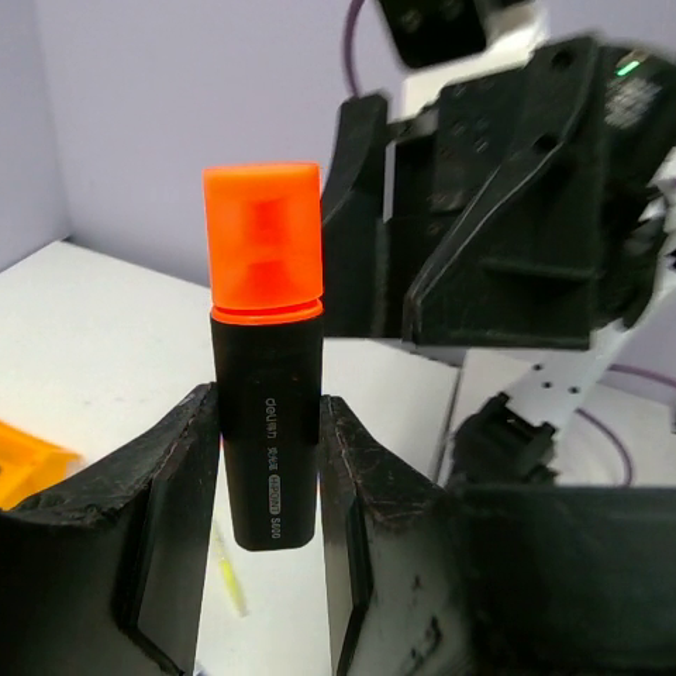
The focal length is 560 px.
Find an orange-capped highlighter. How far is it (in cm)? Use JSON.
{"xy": [265, 218], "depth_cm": 12.0}
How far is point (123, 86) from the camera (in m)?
0.784
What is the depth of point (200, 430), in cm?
11.5
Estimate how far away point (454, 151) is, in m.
0.209
